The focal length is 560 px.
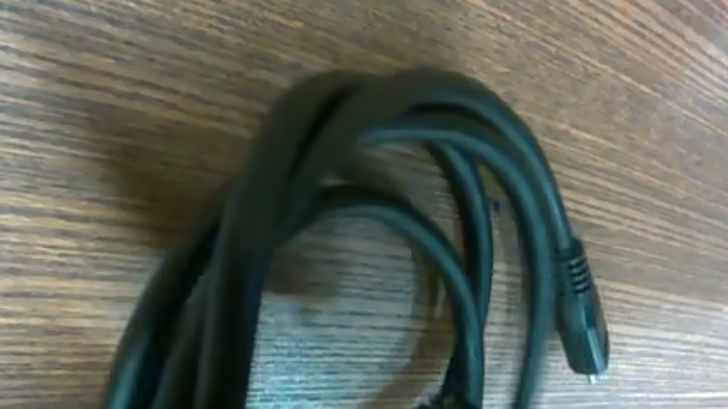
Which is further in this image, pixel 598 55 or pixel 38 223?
pixel 598 55

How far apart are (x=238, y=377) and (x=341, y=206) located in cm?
3.7

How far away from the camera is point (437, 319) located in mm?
127

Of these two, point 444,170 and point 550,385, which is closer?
point 444,170

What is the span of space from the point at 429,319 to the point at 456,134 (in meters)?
0.045

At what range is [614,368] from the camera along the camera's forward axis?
17.9 cm

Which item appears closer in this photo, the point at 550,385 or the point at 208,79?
the point at 208,79

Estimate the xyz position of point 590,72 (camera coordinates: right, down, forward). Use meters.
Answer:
(0.049, -0.029, 0.128)

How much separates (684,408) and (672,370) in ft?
0.095

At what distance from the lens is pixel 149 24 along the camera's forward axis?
0.248 feet

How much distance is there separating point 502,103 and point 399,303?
0.149 ft

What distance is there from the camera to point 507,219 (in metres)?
0.129

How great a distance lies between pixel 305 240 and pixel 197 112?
31 mm

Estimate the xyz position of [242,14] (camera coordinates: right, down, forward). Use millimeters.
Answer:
(-18, -28, 83)

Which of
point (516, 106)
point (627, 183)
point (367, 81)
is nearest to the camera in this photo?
point (367, 81)

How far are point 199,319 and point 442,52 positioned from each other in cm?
6.5

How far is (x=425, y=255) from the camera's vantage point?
11.6cm

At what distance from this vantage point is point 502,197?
0.125m

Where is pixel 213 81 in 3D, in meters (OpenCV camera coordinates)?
(-0.023, -0.019, 0.083)

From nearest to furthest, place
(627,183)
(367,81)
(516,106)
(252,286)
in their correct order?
(252,286) → (367,81) → (516,106) → (627,183)

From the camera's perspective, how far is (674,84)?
0.147 metres

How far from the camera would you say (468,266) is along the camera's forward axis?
0.124m

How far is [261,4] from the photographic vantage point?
83 mm
